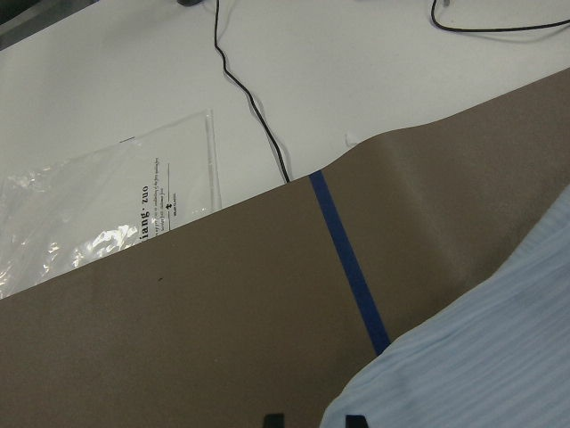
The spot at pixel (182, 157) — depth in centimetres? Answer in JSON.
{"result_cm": 51.7}

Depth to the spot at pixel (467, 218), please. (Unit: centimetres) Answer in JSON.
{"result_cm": 25.8}

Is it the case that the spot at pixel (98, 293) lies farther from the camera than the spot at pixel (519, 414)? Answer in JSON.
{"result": true}

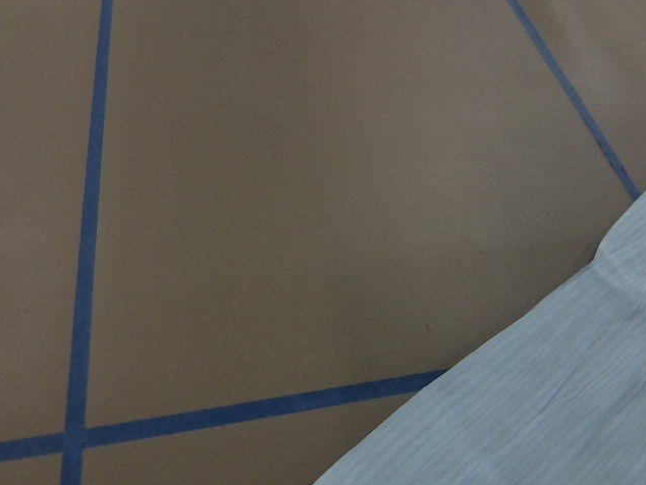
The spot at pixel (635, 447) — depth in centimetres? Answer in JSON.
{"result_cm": 26.6}

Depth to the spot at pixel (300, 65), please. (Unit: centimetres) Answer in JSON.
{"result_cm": 41.1}

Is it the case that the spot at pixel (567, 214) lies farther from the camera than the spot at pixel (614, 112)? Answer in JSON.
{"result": false}

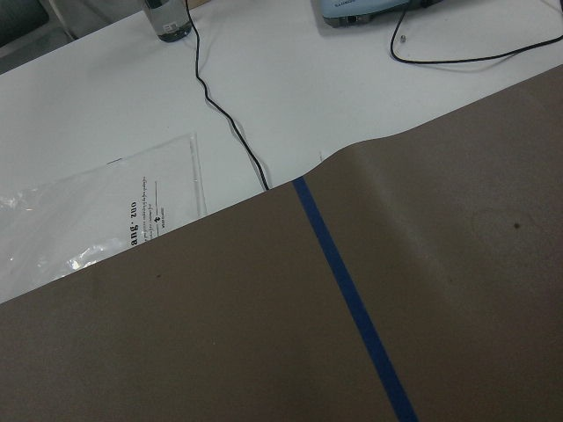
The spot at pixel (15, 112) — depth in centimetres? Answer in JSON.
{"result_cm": 75.7}

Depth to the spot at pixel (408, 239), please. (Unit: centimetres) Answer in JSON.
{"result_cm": 29.0}

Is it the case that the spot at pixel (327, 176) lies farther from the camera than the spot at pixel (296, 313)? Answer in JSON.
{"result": true}

